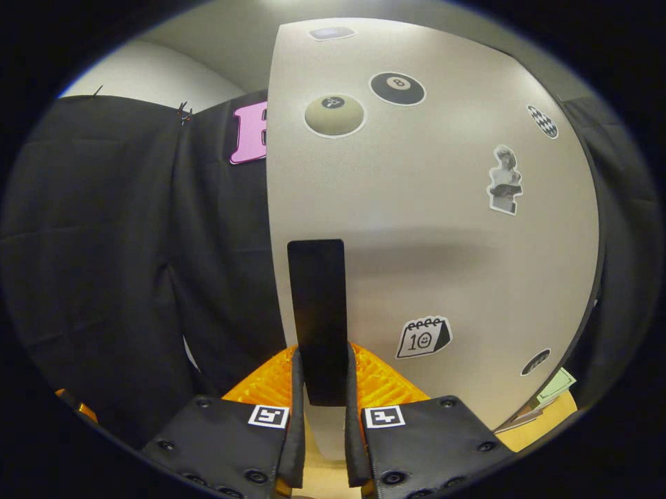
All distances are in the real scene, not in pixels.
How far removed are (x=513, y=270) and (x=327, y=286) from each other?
0.144m

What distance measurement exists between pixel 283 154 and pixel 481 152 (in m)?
0.148

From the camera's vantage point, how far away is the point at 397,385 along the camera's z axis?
0.290 feet

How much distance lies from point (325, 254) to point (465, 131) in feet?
0.492

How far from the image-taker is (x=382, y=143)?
0.440 ft

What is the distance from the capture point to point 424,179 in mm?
133

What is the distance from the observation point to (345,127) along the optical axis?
0.137 meters

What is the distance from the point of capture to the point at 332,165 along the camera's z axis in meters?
0.140

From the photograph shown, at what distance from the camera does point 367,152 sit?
13.6 cm

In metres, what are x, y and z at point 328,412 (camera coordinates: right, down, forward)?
(-0.003, 0.169, 0.151)

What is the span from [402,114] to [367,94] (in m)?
0.033

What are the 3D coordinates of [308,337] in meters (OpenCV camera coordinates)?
(-0.015, 0.061, 0.126)

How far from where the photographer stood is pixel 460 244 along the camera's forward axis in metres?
0.134

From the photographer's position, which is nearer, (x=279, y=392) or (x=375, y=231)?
(x=279, y=392)

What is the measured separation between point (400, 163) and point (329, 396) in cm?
19.4

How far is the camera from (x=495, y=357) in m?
0.138

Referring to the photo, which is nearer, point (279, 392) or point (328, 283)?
point (279, 392)

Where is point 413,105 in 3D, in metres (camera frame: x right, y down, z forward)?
(0.062, -0.125, 0.128)

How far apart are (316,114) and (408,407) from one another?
206 millimetres

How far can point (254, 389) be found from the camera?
0.084 m
